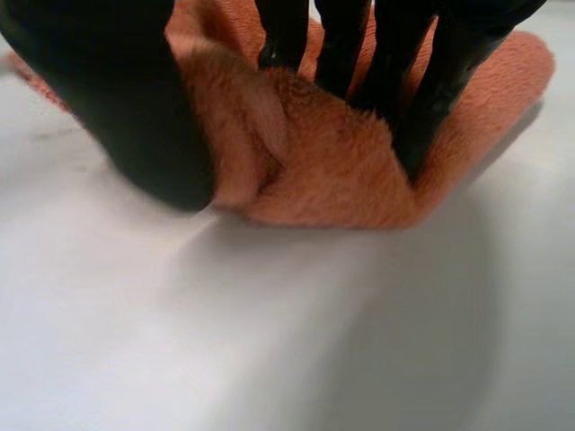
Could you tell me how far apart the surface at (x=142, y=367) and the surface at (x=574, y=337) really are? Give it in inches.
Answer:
5.5 in.
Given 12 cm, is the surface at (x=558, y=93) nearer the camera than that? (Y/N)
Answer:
N.
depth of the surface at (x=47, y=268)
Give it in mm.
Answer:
148 mm.
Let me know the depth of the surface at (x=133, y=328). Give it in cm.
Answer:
12.7 cm.
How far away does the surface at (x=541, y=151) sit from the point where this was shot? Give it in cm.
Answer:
17.1 cm.
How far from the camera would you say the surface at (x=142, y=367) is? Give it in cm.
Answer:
11.8 cm.
